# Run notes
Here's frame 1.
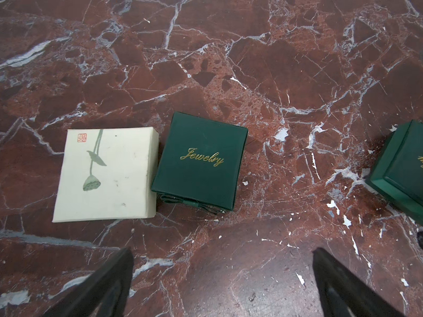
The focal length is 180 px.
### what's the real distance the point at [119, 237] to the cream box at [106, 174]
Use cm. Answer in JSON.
{"answer_cm": 7}

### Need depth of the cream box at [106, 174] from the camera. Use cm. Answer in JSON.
{"answer_cm": 19}

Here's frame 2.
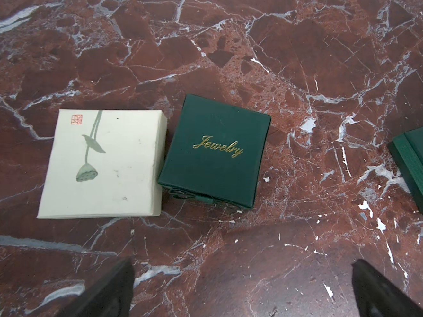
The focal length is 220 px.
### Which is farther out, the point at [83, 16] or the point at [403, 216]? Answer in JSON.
{"answer": "point at [83, 16]"}

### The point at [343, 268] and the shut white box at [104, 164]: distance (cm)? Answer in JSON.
{"answer_cm": 24}

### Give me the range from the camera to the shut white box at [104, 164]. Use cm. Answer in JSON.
{"answer_cm": 20}

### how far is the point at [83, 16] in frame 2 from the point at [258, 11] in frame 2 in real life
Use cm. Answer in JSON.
{"answer_cm": 22}

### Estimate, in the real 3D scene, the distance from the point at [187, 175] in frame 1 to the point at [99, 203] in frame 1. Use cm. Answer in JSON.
{"answer_cm": 9}

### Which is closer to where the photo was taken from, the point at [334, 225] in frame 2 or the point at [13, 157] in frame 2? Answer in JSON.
{"answer": "point at [334, 225] in frame 2"}

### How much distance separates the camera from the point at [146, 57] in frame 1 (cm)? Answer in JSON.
{"answer_cm": 26}

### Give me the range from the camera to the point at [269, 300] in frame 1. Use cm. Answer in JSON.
{"answer_cm": 19}

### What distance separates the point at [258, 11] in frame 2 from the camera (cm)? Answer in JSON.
{"answer_cm": 28}

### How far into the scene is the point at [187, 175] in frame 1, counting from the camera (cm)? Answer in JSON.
{"answer_cm": 18}

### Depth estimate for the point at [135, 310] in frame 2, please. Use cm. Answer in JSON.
{"answer_cm": 20}

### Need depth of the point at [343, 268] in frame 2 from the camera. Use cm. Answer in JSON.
{"answer_cm": 20}

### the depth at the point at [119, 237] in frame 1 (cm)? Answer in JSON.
{"answer_cm": 21}

